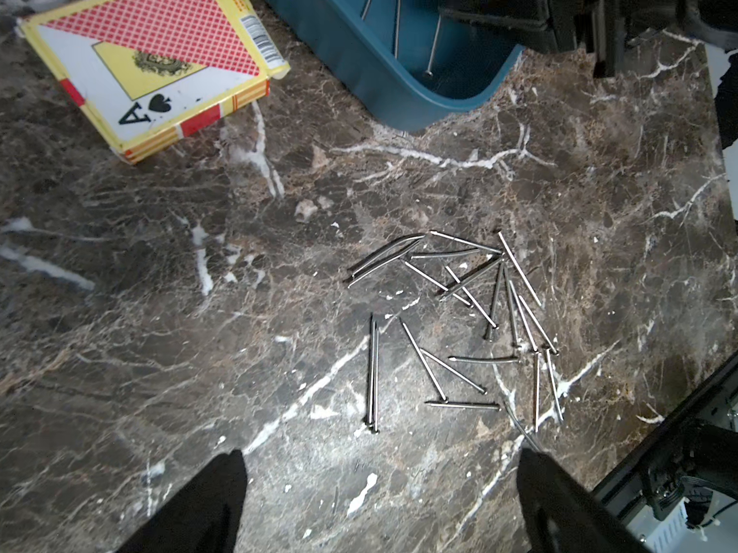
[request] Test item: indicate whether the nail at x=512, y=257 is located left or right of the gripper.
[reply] right
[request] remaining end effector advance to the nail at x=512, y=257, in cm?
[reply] approximately 21.2 centimeters
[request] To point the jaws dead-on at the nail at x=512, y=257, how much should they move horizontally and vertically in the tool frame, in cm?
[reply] 11.8 centimeters right, 2.7 centimeters down
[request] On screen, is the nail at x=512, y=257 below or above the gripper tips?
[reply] above
